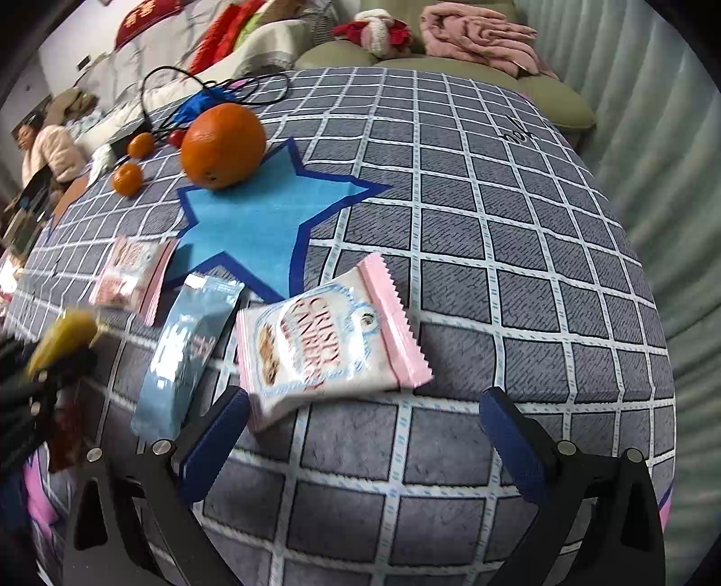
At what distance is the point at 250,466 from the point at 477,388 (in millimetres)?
105

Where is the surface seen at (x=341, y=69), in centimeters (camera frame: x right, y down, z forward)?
(-3.1, -34.5, 29.2)

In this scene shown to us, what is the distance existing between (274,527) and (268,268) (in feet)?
0.416

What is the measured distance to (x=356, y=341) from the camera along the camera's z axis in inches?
4.09

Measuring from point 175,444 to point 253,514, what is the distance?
0.055m

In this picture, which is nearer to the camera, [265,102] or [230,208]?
[230,208]

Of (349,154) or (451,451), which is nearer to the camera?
(451,451)

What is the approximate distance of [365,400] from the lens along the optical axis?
111mm

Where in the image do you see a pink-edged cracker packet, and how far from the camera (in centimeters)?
[325, 334], 10.5 centimeters

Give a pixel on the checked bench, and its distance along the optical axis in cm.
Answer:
(496, 271), 13.8 cm

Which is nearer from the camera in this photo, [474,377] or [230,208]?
[474,377]

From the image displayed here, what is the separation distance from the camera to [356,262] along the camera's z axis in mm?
141

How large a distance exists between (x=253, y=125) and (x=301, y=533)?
0.229 m

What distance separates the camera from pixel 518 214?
6.25 inches

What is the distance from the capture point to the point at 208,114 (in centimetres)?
13.0

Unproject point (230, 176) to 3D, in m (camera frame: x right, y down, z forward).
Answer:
(-0.088, -0.088, 0.155)

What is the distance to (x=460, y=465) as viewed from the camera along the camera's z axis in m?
0.097

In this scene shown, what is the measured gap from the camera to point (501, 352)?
118 mm

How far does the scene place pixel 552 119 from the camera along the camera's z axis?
0.544m
